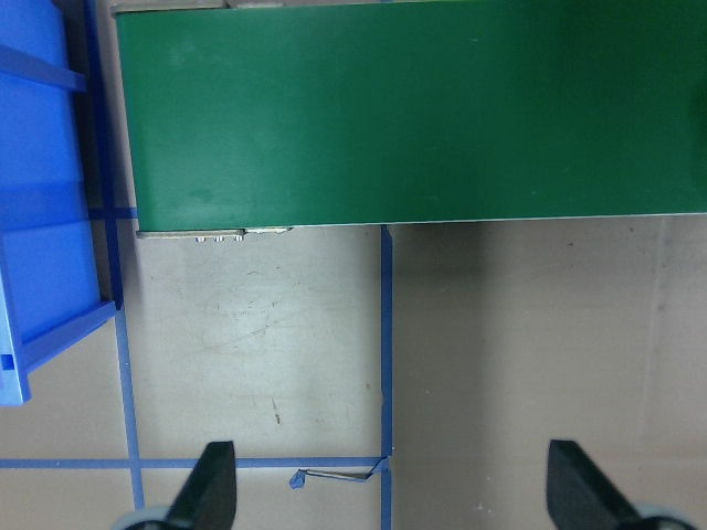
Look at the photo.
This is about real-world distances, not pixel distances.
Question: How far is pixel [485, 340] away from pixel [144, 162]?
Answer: 318 millimetres

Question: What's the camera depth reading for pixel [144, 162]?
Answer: 368 millimetres

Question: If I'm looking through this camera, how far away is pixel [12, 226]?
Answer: 338 millimetres

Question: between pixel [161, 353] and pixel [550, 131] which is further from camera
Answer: pixel [161, 353]

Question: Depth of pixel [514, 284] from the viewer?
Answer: 453 millimetres

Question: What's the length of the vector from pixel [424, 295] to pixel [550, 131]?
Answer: 170 millimetres

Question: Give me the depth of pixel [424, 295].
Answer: 455 millimetres

